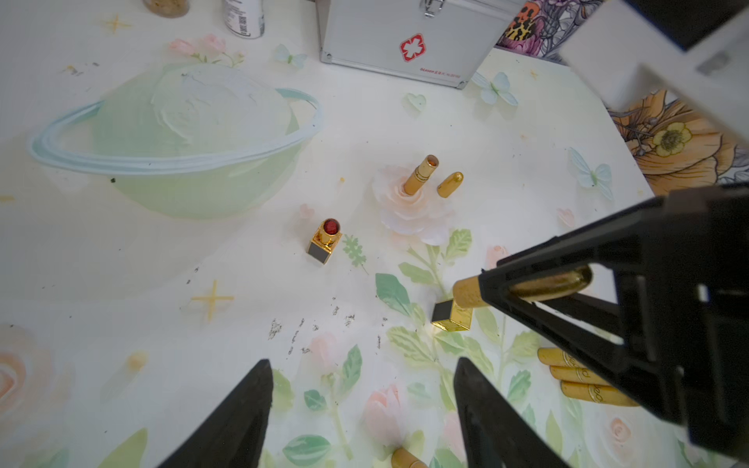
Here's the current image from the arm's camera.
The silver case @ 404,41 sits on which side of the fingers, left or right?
right
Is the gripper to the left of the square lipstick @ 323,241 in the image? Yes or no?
No.
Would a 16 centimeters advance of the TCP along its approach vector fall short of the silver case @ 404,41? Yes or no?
Yes.
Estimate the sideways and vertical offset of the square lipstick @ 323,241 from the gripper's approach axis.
0.039 meters left, 0.031 meters down.
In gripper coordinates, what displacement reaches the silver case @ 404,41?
0.054 meters right, 0.138 meters up, 0.380 meters forward.
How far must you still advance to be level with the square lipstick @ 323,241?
0.144 meters forward.
